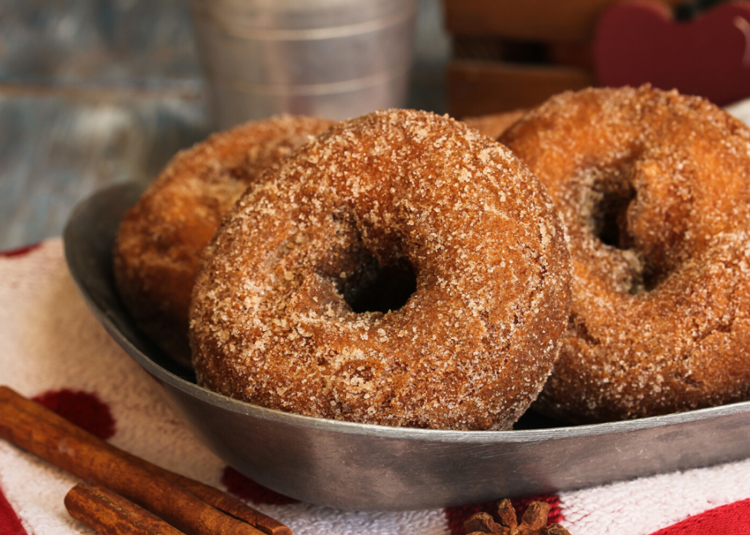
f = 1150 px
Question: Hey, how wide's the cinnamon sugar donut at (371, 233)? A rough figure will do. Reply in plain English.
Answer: The estimated width of the cinnamon sugar donut at (371, 233) is 8 cm.

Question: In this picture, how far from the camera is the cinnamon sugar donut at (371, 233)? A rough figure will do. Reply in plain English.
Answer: In this image, the depth of the cinnamon sugar donut at (371, 233) is roughly 26 cm.

